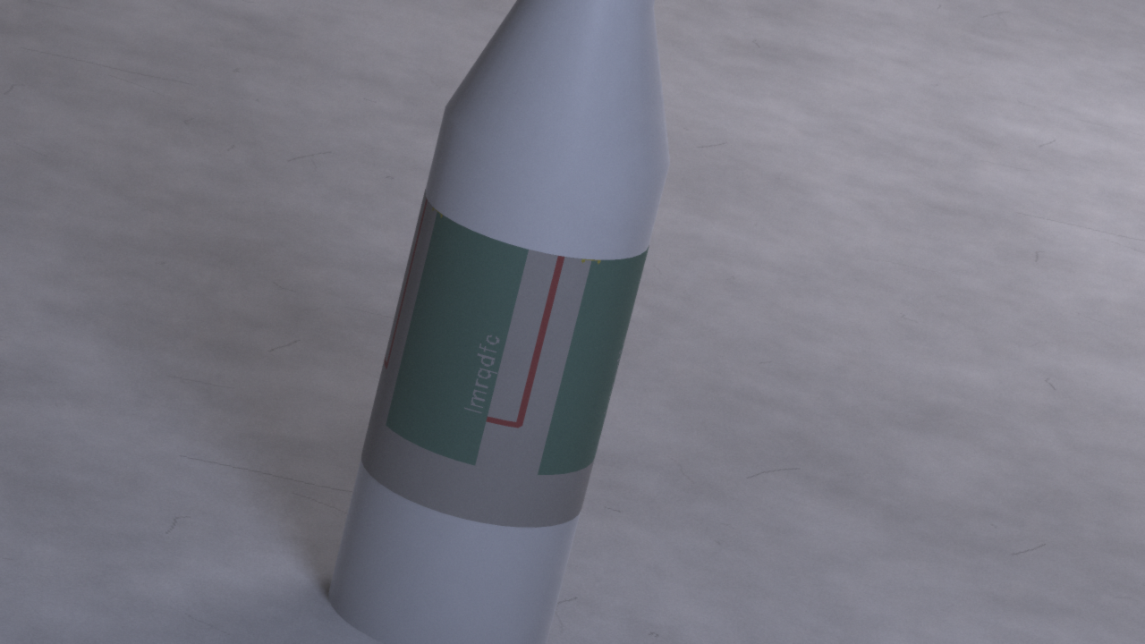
Operator: Assess if the point at 481,151 is at a larger distance from the camera than the point at 950,159.
Robot: nope
Operator: Please tell me the depth of the point at 424,350 as seen from the camera. Give it in m. Just the number.
Robot: 1.23
Operator: Can you tell how far the point at 59,250 is from the camera, in m? Just the number.
Robot: 1.49
